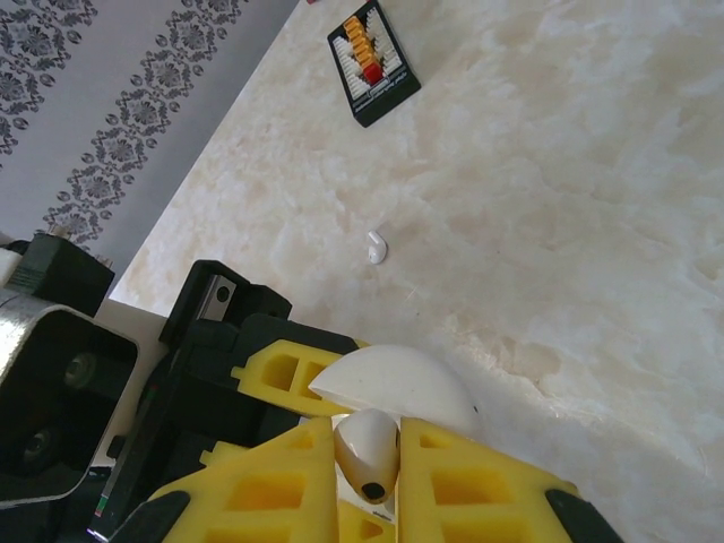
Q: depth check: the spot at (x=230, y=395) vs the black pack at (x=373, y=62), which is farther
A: The black pack at (x=373, y=62) sits farther back.
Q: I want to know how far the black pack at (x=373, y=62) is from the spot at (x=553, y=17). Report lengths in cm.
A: Close to 15.9 cm.
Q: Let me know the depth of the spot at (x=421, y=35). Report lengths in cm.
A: I'd estimate 43.7 cm.
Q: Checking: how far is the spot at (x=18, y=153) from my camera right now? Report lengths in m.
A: I'd estimate 0.526 m.
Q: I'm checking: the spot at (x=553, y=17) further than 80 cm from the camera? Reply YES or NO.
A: NO
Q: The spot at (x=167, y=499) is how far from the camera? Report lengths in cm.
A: The camera is 6.2 cm from the spot at (x=167, y=499).
